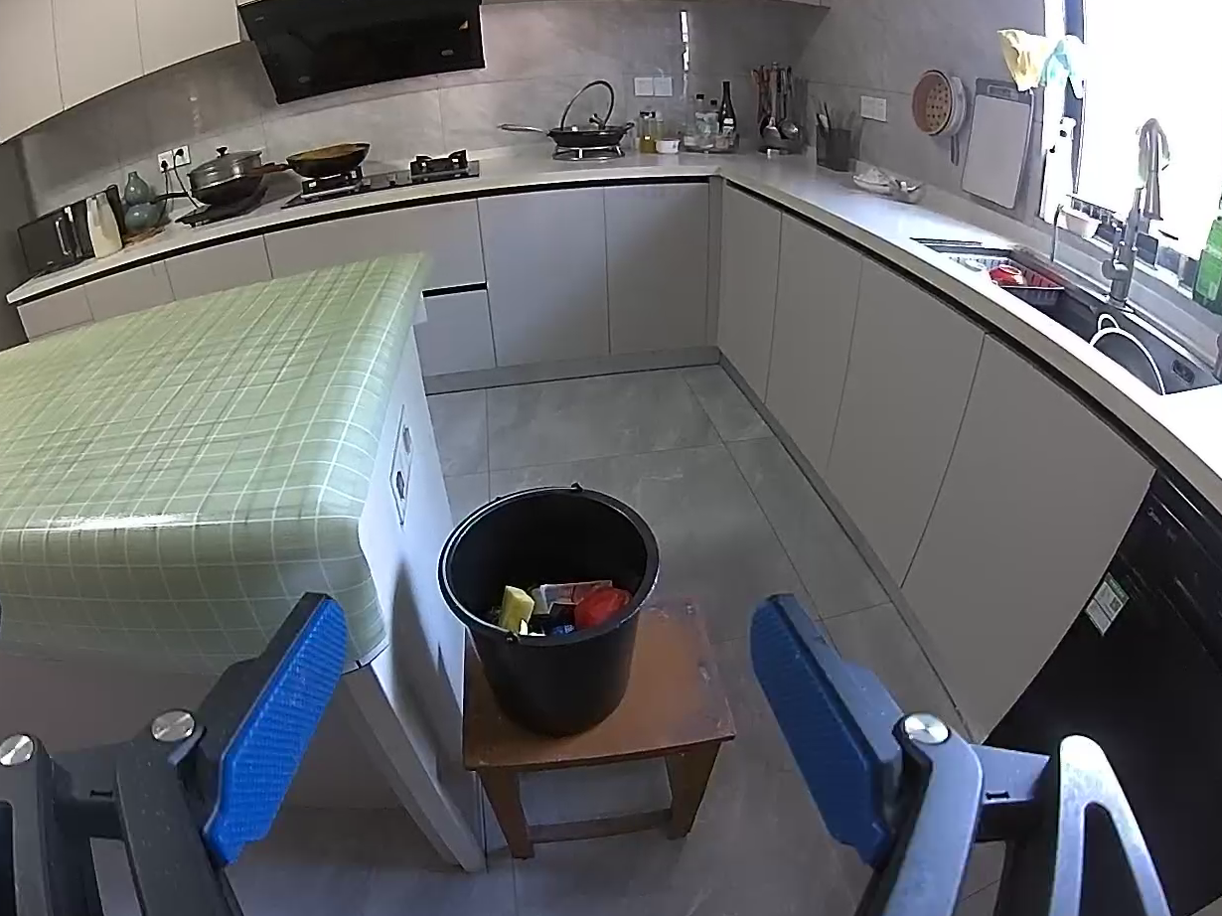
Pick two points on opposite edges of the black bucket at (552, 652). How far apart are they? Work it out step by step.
Physical span ≈ 28.8 cm
Edges: (508, 714), (568, 488)
Apparent span = √((568 - 508)² + (714 - 488)²) = 234 px
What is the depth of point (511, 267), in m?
2.088
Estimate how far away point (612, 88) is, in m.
2.146
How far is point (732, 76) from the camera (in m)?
2.191
